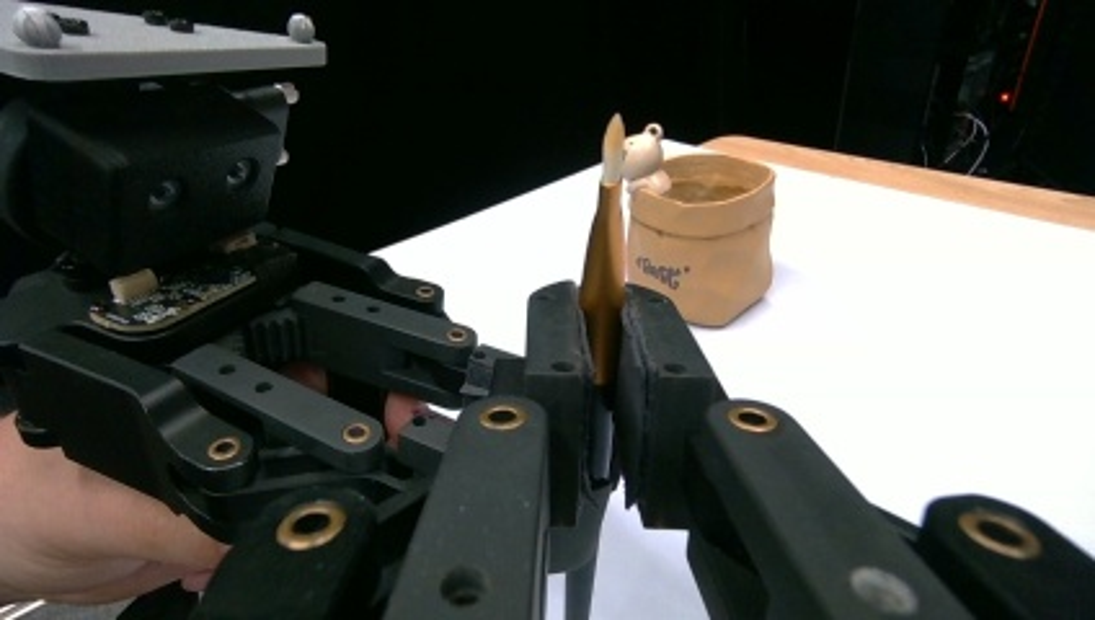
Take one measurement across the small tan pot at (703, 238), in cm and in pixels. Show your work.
True span ~ 10.3 cm
Edge pixels: (701, 153), (701, 324)
Apparent span = 324 - 153 = 171 px
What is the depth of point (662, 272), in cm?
31.2
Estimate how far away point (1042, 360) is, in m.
0.252
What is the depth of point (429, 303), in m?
0.151
